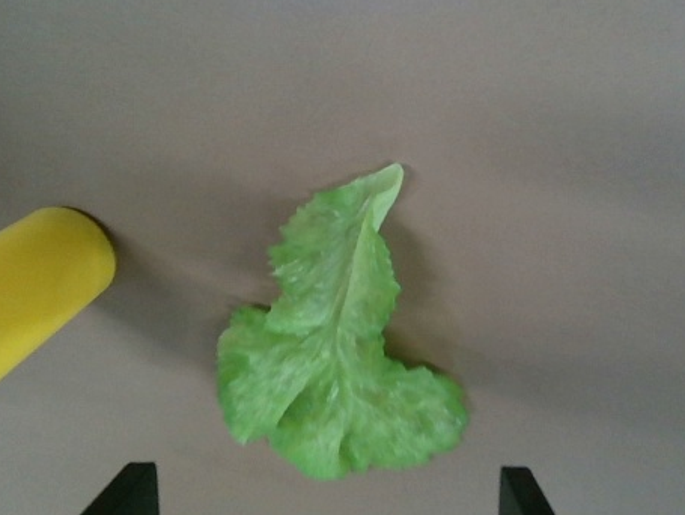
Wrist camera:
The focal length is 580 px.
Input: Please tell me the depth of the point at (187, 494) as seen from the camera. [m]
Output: 0.359 metres
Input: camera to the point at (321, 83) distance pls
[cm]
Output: 23.3 centimetres
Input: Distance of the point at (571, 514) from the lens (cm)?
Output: 30.6 centimetres
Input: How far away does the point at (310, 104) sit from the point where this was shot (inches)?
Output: 9.3 inches
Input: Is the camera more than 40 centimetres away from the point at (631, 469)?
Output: no
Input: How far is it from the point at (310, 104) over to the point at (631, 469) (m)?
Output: 0.237 metres
